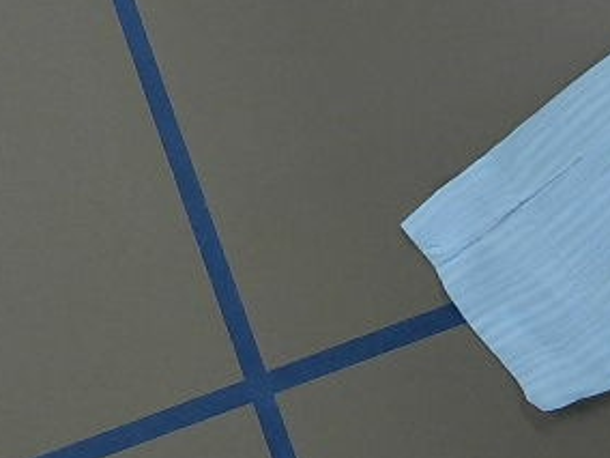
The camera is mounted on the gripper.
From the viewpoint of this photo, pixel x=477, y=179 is 17.5 in away.
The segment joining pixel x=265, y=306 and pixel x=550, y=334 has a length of 4.8 in.
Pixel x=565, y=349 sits 17.0 in from the camera.
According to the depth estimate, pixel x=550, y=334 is 17.1 in from the camera.
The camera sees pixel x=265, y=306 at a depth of 17.7 in.
